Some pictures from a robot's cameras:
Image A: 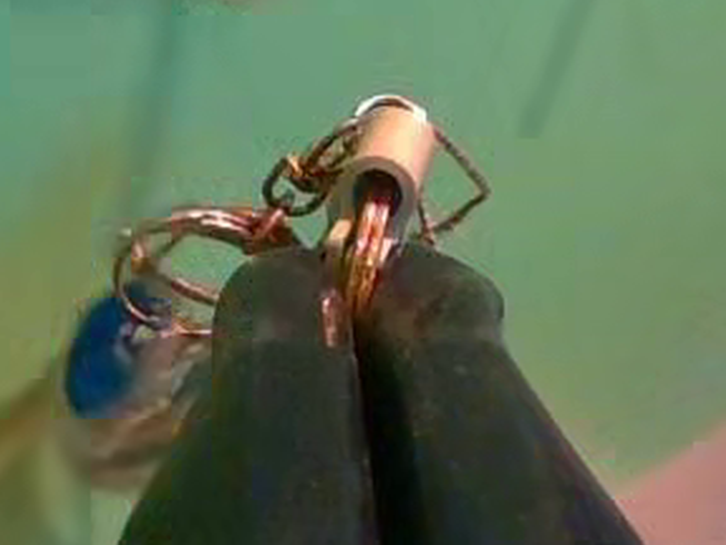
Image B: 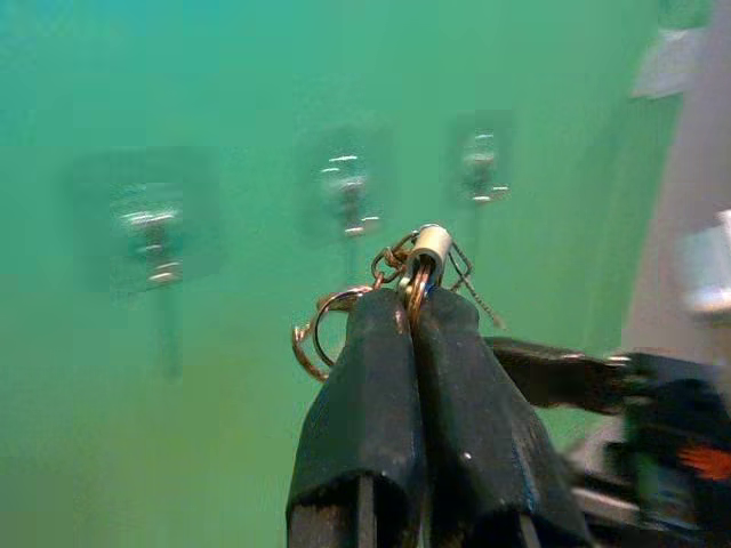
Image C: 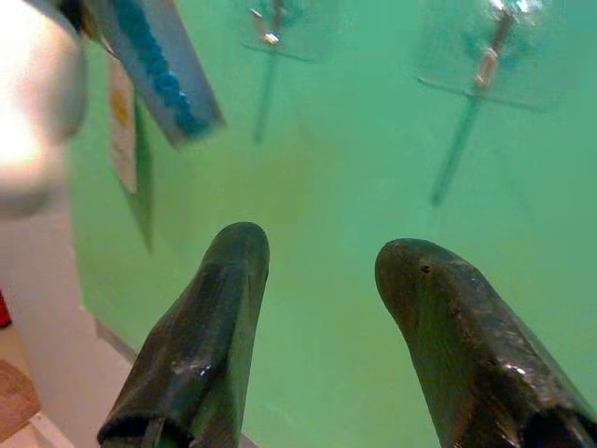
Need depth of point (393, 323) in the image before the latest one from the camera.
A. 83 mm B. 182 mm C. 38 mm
A
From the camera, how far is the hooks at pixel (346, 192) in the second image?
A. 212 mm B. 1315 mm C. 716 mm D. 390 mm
A
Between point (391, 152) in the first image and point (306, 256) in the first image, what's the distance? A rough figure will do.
13 mm
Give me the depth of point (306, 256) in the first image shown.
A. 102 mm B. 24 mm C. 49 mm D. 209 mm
A
